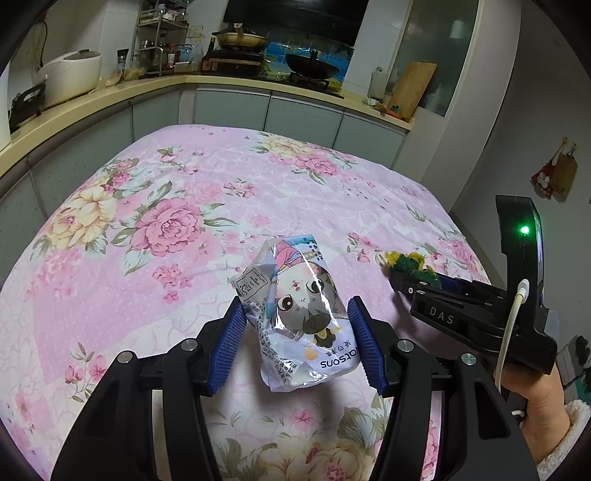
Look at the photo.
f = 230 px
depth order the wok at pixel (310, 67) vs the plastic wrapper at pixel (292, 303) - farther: The wok.
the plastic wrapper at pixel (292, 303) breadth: 4.3 centimeters.
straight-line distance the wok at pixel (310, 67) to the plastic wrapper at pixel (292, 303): 126.8 centimeters.
